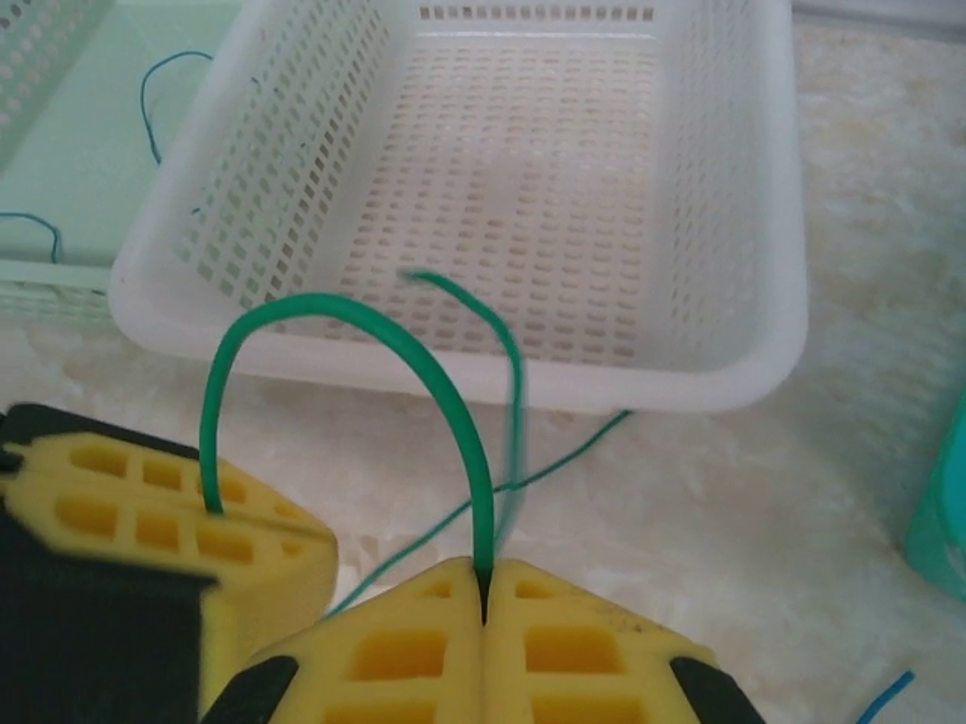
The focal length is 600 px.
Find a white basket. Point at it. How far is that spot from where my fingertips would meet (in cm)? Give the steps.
Where the fingertips would meet: at (487, 592), depth ≈ 9.3 cm
White basket: at (584, 159), depth ≈ 36.5 cm
Ahead = object depth - fingertip depth = 36.5 - 9.3 = 27.2 cm
Right of the fingertips ≈ 6.2 cm
Down from the fingertips ≈ -16.4 cm
Straight-line distance = √(ahead² + right² + down²) = √(27.2² + 6.2² + (-16.4)²) = 32.4 cm
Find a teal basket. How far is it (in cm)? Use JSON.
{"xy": [938, 531], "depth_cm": 22.3}
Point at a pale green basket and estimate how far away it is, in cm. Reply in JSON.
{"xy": [76, 56], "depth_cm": 46.8}
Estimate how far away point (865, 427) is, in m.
0.282
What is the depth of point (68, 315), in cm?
33.7
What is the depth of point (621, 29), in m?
0.402
